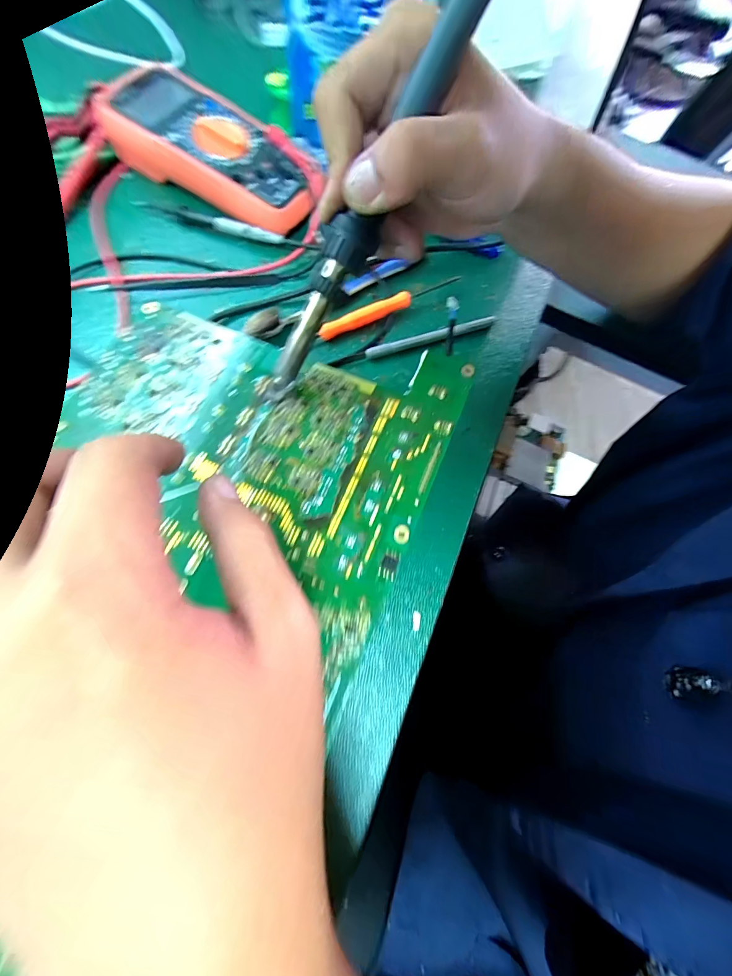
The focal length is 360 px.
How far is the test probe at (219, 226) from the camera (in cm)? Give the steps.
Endpoints: (136, 203), (302, 246)
Physical span ≈ 14.0 cm
Apparent span = √((302 − 136)² + (246 − 203)²) = 171 px
Distance = focal length × physical span ÷ apparent span = 360 × 14.0 ÷ 171 = 29.5 cm
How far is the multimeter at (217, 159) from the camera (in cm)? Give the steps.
Endpoints: (101, 89), (310, 213)
Physical span ≈ 19.7 cm
Apparent span = √((310 − 101)² + (213 − 89)²) = 243 px
Distance = focal length × physical span ÷ apparent span = 360 × 19.7 ÷ 243 = 29.2 cm
